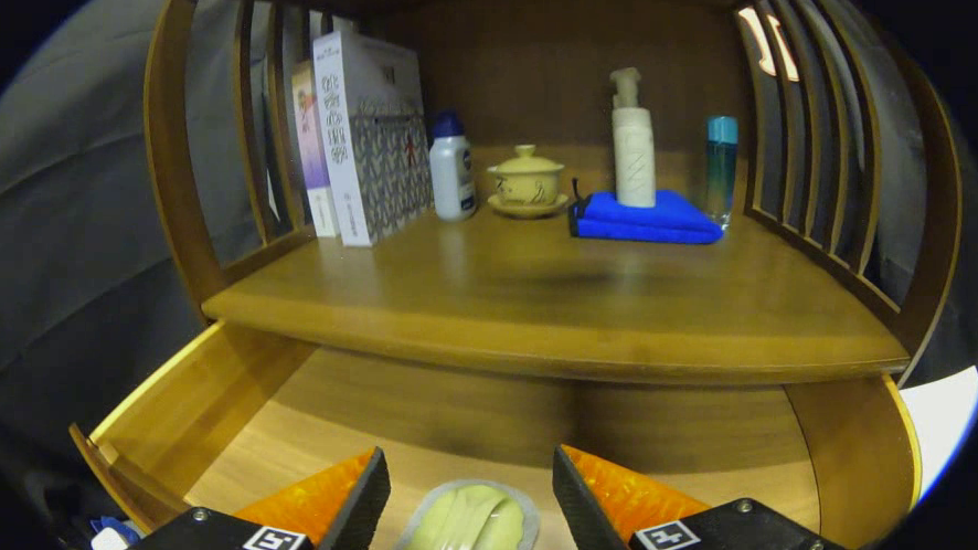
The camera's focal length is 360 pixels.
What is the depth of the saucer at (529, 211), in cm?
37.9
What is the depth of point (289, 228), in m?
0.350
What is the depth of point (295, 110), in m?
0.304
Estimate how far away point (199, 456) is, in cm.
20.9
